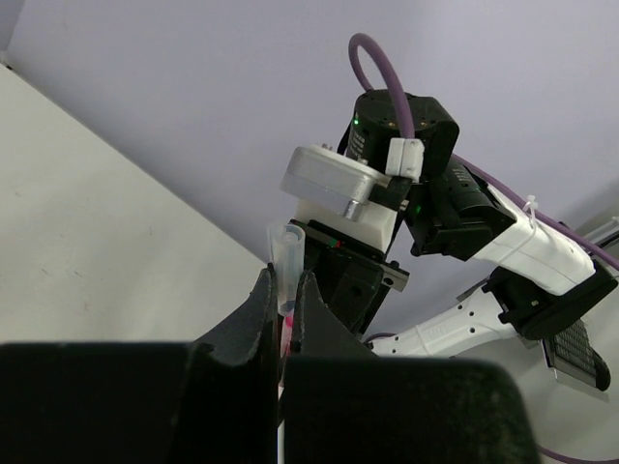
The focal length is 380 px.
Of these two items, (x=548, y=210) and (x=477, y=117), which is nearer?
(x=477, y=117)

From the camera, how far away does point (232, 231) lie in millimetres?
813

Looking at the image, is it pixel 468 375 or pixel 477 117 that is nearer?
pixel 468 375

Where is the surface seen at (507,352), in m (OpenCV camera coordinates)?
(0.579, 0.342, 1.090)

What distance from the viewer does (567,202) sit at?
721mm

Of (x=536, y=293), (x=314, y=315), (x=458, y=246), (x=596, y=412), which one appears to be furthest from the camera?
(x=596, y=412)

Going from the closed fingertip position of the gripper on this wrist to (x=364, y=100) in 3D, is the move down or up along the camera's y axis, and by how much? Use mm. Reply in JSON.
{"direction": "up", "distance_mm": 107}

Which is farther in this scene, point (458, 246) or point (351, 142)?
point (458, 246)

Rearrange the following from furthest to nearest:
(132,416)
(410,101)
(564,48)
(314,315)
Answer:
(564,48), (410,101), (314,315), (132,416)

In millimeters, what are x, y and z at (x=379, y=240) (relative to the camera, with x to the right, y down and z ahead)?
(41, 3, 219)

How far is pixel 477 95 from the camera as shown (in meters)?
0.629

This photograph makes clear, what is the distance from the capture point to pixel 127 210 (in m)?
0.605

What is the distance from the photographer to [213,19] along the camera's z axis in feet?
1.968

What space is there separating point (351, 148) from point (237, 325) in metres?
0.192

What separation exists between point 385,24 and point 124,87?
0.458 metres

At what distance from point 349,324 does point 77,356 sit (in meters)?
0.199

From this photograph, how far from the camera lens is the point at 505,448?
0.030m

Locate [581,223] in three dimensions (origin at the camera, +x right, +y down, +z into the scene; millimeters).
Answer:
(542, -21, 742)

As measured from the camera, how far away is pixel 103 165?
2.059 ft

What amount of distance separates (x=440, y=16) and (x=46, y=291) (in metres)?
0.661

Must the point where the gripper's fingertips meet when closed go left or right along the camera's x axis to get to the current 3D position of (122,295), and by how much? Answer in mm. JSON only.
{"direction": "left", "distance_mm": 244}

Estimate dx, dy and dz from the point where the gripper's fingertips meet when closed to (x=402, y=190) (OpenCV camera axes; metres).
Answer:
(0.051, -0.038, 0.031)

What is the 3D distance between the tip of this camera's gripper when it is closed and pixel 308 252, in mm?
69

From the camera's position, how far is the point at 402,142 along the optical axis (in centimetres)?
18.2

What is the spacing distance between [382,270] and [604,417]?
1326 millimetres

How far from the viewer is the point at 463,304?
51.6 cm

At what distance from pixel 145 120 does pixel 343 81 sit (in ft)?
1.207
